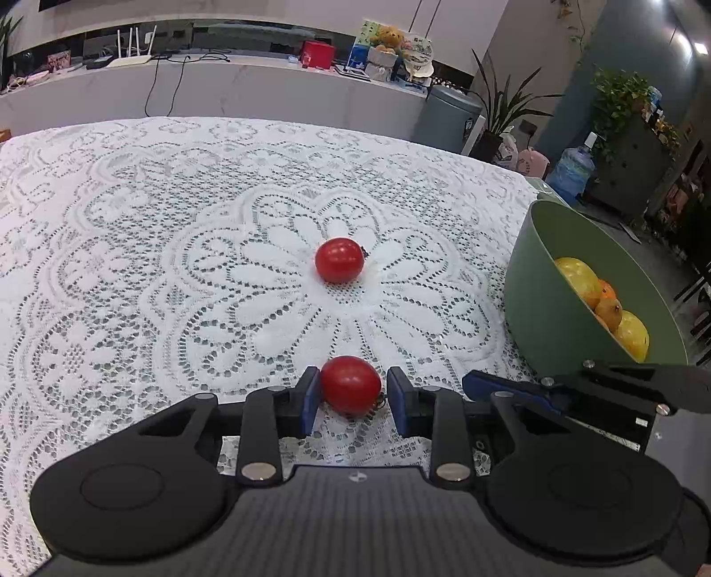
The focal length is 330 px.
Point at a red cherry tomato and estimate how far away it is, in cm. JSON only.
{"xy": [349, 381], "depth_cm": 14.5}
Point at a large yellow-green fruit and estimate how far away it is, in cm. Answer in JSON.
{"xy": [581, 277], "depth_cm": 22.5}
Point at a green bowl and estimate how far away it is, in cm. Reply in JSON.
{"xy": [556, 331], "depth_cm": 17.5}
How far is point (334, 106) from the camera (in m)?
1.309
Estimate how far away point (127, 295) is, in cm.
16.7
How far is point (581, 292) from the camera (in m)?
0.222
